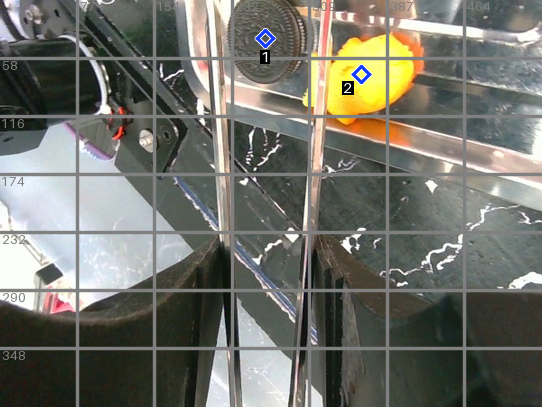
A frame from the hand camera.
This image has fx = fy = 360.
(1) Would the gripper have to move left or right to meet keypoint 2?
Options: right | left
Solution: right
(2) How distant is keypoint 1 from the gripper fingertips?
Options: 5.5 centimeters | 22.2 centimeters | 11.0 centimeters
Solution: 11.0 centimeters
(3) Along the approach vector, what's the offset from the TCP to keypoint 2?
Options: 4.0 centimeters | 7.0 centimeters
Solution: 7.0 centimeters
